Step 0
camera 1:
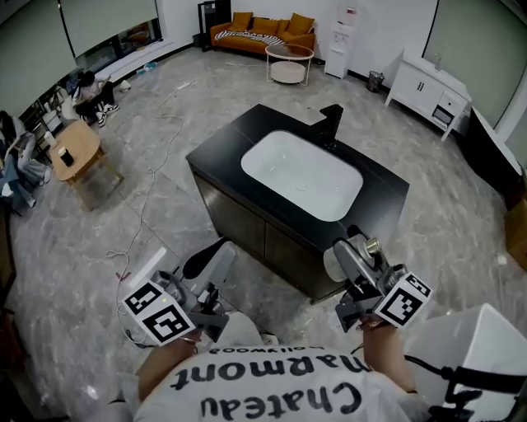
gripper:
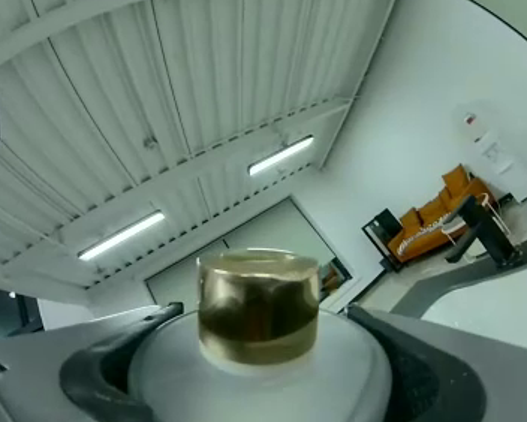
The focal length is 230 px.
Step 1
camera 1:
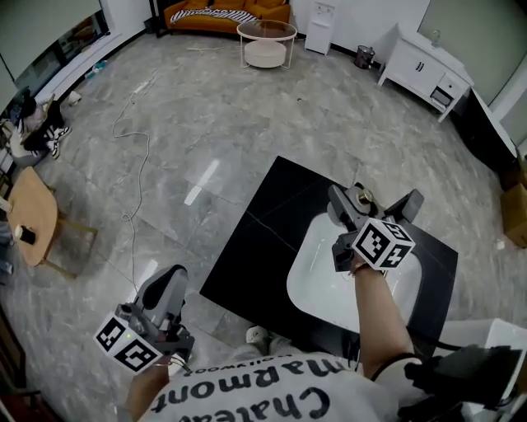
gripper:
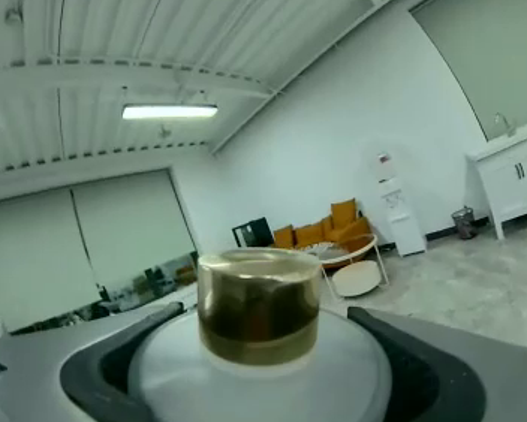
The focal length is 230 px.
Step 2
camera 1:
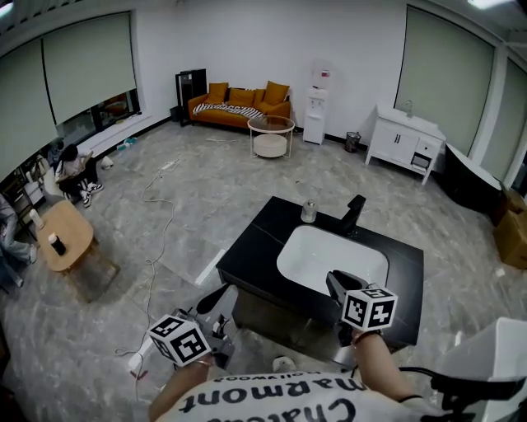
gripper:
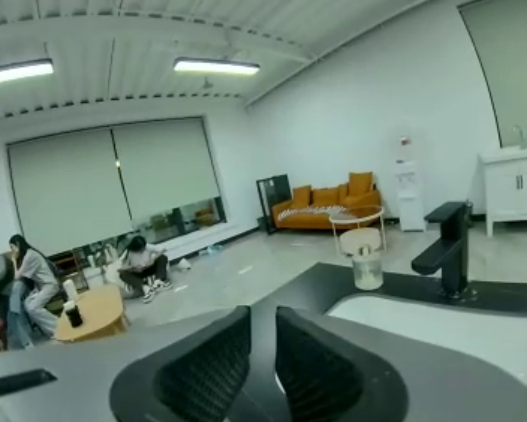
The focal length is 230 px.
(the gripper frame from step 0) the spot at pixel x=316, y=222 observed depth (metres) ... 4.9
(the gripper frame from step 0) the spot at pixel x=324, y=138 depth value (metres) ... 4.5
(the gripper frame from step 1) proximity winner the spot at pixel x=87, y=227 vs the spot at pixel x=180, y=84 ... spot at pixel x=180, y=84
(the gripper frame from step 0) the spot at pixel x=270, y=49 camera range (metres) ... 2.1
